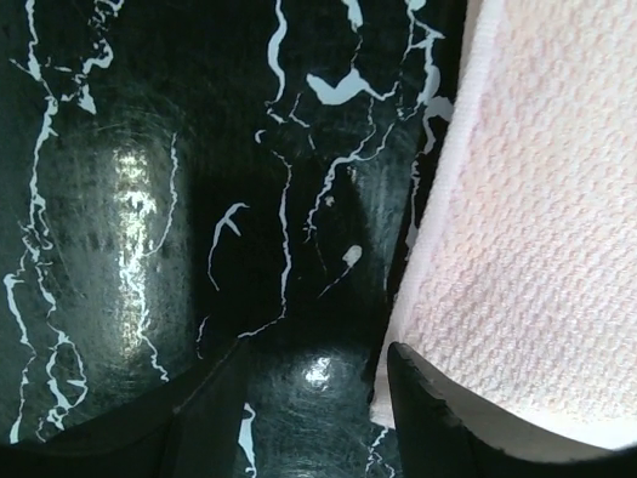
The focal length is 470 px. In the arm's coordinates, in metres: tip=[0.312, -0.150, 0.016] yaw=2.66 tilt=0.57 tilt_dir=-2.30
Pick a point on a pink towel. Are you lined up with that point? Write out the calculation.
Pink towel: at (555, 291)
Spot straight below the gripper: (314, 347)
Gap right in the picture: about 0.078 m
Gap up in the picture: about 0.019 m
Picture right, in the arm's axes = (cos(yaw), sin(yaw)) = (cos(2.66), sin(2.66)) = (-0.886, 0.463)
Picture up, in the arm's axes = (-sin(yaw), cos(yaw)) = (-0.463, -0.886)
Move = gap right * picture right + gap up * picture up = 0.078 * (-0.886, 0.463) + 0.019 * (-0.463, -0.886) = (-0.078, 0.019) m
Target = tip + move = (0.312, -0.150) + (-0.078, 0.019) = (0.234, -0.131) m
Length of the move = sqrt((-0.078)^2 + 0.019^2) = 0.080 m
Lined up (within 0.02 m)? 0.080 >= 0.02, so no
